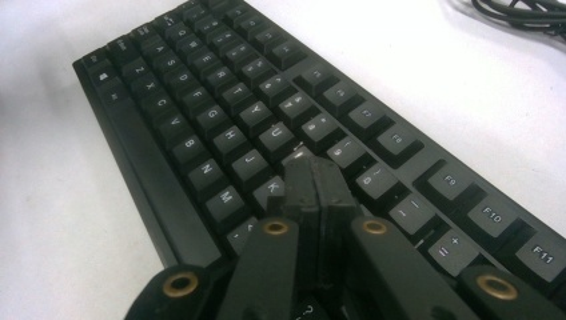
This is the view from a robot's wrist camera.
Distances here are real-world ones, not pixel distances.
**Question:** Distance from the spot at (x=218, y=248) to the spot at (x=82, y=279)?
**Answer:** 7.5 cm

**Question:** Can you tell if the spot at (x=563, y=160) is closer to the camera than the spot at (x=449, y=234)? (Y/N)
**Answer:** N

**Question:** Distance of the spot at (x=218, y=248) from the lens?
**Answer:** 11.8 cm

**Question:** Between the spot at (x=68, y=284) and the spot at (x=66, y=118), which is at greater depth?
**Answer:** the spot at (x=66, y=118)

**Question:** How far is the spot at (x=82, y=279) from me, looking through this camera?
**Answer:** 13.8 cm

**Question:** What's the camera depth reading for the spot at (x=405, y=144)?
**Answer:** 12.9 cm

